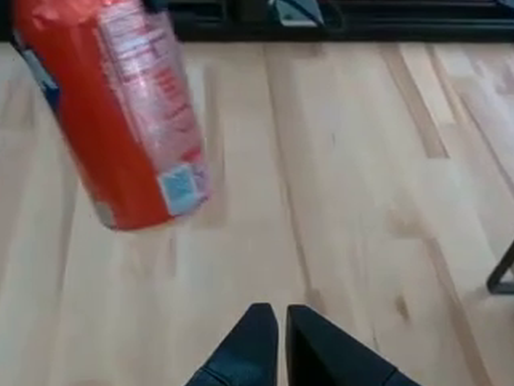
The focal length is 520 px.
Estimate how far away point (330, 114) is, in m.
0.541
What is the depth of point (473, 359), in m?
0.376
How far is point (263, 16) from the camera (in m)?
0.610
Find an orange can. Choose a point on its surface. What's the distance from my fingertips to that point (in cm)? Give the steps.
Where the fingertips would meet: pixel (290, 330), depth ≈ 10.9 cm
Orange can: pixel (96, 45), depth ≈ 20.6 cm
Forward = object depth - fingertip depth = 20.6 - 10.9 = 9.7 cm
Right of the fingertips ≈ -6.8 cm
Down from the fingertips ≈ -9.6 cm
Straight-line distance = √(forward² + right² + down²) = √(9.7² + (-6.8)² + (-9.6)²) = 15.2 cm
